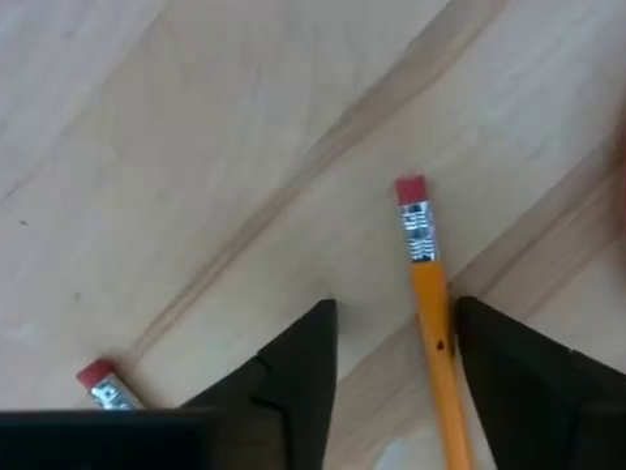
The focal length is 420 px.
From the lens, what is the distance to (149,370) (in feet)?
0.339

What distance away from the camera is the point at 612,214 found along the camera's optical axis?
0.271ft

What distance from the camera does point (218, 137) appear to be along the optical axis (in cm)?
9.1

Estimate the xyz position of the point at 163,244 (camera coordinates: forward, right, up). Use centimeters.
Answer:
(9.7, -3.3, -0.2)

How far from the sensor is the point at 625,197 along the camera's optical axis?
0.082 m

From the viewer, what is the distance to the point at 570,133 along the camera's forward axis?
0.081m

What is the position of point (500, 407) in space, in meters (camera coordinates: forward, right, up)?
(0.078, 0.036, -0.033)

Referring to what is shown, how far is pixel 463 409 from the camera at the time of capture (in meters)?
0.093

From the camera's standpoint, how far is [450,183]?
8.6cm

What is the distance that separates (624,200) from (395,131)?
0.164 ft

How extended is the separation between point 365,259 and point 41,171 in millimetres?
73

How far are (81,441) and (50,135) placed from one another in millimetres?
79

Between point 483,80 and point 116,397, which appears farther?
point 116,397

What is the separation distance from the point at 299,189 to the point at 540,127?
0.168 ft

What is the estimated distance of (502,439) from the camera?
7.7 cm

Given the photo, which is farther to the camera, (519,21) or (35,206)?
(35,206)
